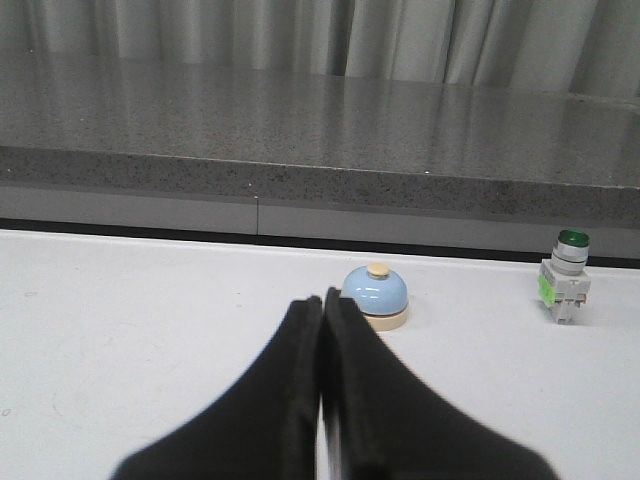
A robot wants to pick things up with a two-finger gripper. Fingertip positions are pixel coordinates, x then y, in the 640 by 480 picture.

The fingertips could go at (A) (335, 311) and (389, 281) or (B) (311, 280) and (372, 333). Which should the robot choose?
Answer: A

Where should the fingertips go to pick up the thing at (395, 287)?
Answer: [[329, 294], [420, 308]]

